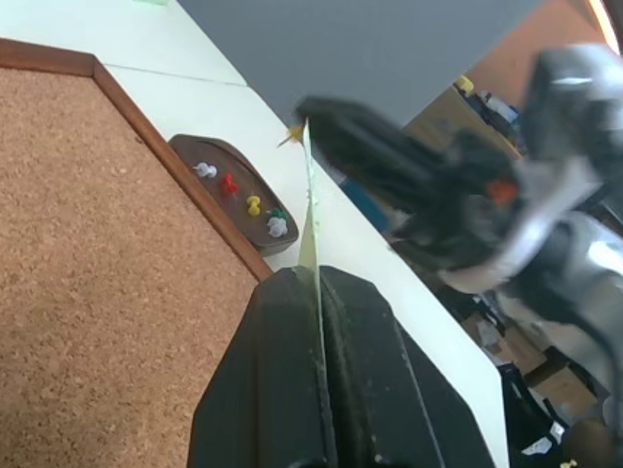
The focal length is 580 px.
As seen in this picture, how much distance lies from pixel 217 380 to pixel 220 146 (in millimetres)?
331

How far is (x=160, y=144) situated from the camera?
30.7 centimetres

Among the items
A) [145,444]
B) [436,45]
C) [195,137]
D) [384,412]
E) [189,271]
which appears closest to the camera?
[384,412]

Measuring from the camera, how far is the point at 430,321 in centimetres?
52.6

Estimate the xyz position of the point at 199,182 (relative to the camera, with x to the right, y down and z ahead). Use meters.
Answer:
(-0.063, -0.029, 0.315)

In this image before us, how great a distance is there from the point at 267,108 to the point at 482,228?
36.2cm

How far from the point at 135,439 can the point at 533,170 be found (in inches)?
7.80

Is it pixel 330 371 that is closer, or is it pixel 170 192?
pixel 330 371

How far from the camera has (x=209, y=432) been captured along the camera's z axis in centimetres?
6.2

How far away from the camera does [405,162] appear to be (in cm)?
26.7

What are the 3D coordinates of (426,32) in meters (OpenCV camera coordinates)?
(0.131, -0.231, 0.667)

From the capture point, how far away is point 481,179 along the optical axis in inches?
10.44

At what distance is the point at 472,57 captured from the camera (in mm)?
666

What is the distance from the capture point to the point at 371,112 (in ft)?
0.889

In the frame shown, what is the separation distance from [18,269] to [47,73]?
13.5 cm

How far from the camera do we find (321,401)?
0.064 metres

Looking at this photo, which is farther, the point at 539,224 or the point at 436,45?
the point at 436,45

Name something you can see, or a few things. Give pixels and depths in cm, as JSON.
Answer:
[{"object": "small glossy dark-brown tray", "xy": [238, 189], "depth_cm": 36.4}]
